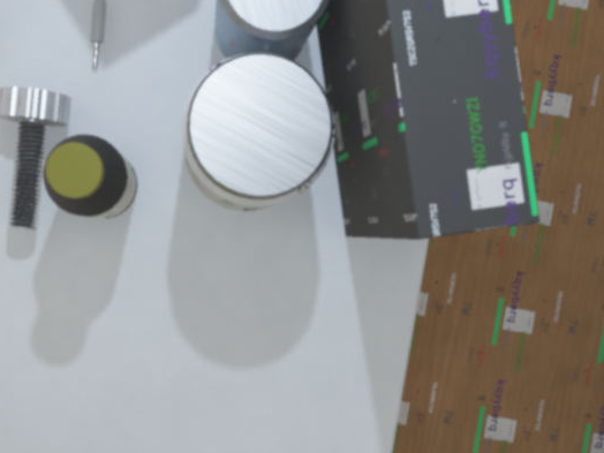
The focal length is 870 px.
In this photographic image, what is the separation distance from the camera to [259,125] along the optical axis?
47.5 cm

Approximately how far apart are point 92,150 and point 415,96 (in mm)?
175

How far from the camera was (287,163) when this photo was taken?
477mm

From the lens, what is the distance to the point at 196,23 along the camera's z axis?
62.0 centimetres

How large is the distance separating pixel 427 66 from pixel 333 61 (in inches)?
6.44

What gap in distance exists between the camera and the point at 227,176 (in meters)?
0.473

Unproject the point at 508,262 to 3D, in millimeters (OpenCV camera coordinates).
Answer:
(328, 57, 1411)

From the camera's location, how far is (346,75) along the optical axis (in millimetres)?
545

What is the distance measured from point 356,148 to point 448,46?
0.129 meters

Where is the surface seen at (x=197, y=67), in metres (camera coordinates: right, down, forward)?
(-0.074, -0.113, 0.620)

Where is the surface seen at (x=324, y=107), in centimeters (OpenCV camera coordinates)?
(1.2, -6.5, 47.9)

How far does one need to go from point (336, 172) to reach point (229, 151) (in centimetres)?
17.1

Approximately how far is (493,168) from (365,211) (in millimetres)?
127

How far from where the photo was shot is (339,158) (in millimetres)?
611

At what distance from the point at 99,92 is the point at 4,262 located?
0.451ft

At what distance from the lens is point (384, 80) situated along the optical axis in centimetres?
44.8

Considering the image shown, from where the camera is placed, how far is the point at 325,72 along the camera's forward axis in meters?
0.618

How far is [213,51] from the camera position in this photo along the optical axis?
2.040 ft
